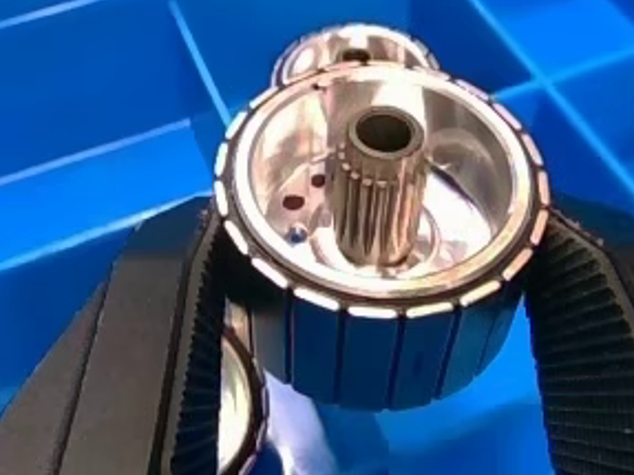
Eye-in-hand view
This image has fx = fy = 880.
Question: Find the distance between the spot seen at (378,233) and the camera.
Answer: The range from the camera to the spot seen at (378,233) is 8.9 cm.

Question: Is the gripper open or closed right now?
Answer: Partly open, around a part

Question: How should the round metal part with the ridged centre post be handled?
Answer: Hold it firmly by its outer sides and keep it level, without knocking the ridged post.

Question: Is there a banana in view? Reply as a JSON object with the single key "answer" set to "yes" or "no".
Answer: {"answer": "no"}

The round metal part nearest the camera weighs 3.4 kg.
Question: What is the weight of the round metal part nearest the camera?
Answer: The round metal part nearest the camera weighs 3.4 kg.

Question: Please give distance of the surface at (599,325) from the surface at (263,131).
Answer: Between the surface at (599,325) and the surface at (263,131), the distance is 4.0 cm.

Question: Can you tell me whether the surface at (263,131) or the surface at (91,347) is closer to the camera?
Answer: Of the surface at (263,131) and the surface at (91,347), the lower depth value goes to the surface at (91,347).

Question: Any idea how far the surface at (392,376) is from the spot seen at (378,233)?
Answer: The segment joining the surface at (392,376) and the spot seen at (378,233) has a length of 1.6 cm.

